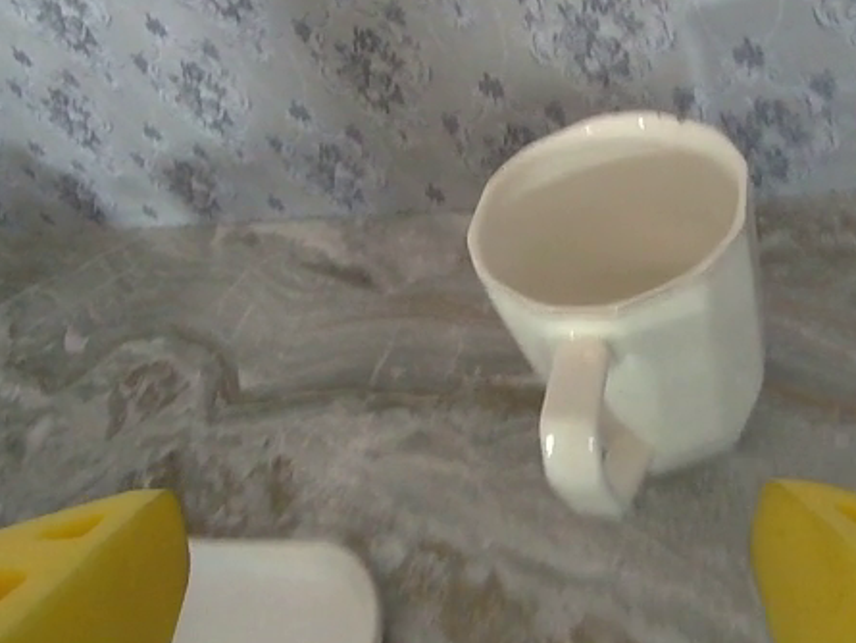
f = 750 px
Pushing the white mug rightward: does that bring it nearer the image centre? no
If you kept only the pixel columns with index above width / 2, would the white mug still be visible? yes
